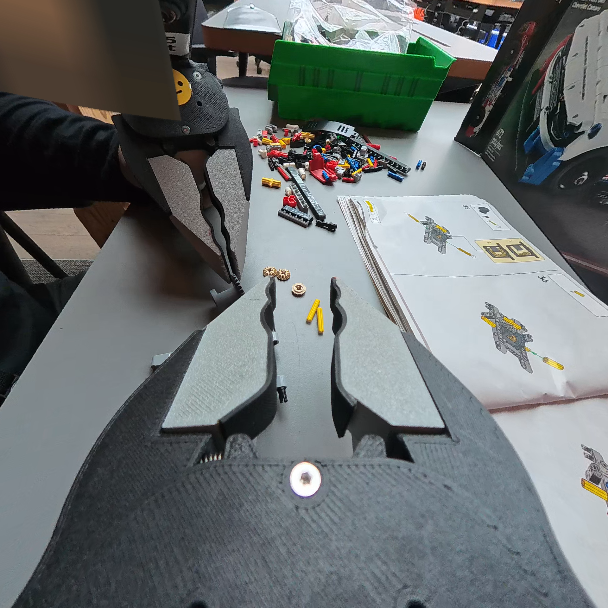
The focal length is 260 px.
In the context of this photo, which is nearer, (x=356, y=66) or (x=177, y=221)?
(x=177, y=221)

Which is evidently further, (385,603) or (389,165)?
(389,165)

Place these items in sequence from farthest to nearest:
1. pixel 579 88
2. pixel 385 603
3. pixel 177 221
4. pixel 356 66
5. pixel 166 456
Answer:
pixel 356 66, pixel 579 88, pixel 177 221, pixel 166 456, pixel 385 603

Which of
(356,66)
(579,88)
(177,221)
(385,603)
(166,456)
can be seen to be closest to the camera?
(385,603)

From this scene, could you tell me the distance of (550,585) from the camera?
4.1 cm

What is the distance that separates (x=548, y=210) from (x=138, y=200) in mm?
479

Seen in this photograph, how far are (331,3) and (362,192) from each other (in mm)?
452

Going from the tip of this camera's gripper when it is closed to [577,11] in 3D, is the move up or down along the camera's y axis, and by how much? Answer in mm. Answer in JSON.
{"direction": "up", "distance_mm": 318}

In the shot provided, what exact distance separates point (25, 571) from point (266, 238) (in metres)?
0.258

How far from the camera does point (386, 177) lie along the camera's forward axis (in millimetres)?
366

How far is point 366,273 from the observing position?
0.812 ft

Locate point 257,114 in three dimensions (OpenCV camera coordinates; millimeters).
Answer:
(-86, -355, 476)

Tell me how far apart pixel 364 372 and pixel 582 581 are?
17.0 cm

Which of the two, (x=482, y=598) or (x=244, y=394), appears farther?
(x=244, y=394)

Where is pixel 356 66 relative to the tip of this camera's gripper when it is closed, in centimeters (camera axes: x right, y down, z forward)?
(8.3, -36.0, 25.0)

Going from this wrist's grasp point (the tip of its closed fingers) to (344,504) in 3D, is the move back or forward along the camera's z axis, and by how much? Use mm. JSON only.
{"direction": "back", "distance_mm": 106}

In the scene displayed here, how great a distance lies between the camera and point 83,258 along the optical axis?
1155 mm

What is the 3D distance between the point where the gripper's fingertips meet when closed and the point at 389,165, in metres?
0.323

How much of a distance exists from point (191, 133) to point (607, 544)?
35.1 centimetres

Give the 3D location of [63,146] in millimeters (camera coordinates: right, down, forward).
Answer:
(-243, -160, 258)

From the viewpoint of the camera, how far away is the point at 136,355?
0.592ft

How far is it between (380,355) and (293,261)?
0.179 m

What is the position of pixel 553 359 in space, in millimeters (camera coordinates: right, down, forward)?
(186, 41, 191)

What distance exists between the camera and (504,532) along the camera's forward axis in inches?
1.70

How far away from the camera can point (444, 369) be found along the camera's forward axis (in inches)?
3.13

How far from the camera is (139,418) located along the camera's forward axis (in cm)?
6.4

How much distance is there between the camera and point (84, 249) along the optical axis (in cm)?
118.8
